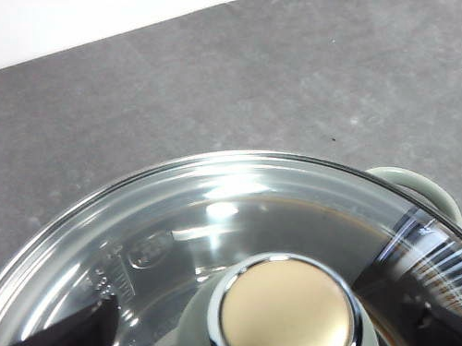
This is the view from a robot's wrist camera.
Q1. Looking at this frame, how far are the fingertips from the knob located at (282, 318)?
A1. about 0.4 in

